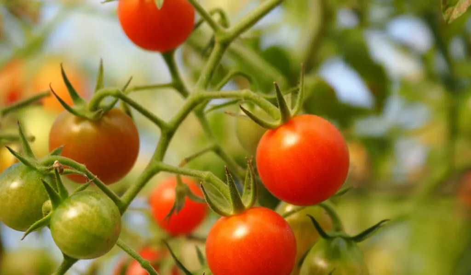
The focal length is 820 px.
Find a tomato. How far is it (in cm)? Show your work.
Location: (302, 160)
Endpoints: (258, 171), (348, 150)
Size in pixels = √((348 − 258)² + (171 − 150)²) = 92 px
Physical size ≈ 2.8 cm
Depth = focal length × physical size ÷ size in pixels = 820 × 2.8 ÷ 92 = 25.0 cm
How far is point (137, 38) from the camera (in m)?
0.284
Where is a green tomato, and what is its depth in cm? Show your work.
Location: (86, 225)
Endpoints: (55, 241), (117, 208)
Size in pixels = √((117 − 55)² + (241 − 208)²) = 70 px
Physical size ≈ 1.9 cm
Depth = focal length × physical size ÷ size in pixels = 820 × 1.9 ÷ 70 = 22.3 cm
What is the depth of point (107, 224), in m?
0.227
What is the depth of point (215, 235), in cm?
25.2
